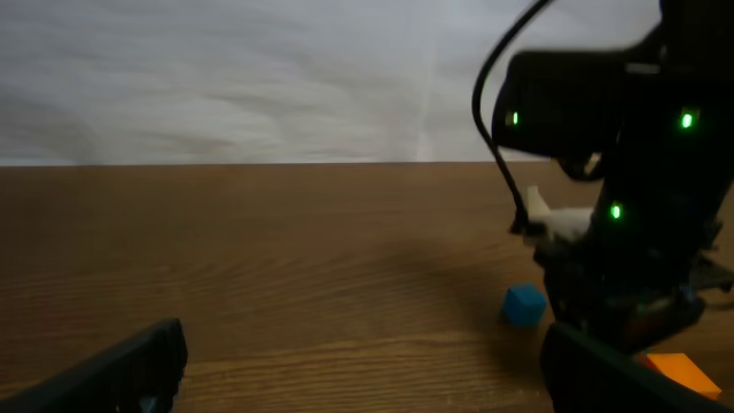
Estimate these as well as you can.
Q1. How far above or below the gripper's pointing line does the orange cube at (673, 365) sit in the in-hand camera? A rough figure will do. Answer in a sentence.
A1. Moving 15 cm down aligns it.

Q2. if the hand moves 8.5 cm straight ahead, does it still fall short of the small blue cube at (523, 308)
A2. yes

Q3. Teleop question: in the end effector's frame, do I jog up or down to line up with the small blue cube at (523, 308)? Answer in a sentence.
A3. Go down.

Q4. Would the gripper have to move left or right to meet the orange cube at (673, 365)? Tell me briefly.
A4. Right!

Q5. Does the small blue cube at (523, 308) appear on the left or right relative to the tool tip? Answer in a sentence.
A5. Pretty sure it's right.

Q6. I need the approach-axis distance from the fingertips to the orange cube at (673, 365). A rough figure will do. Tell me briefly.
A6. 13 cm.

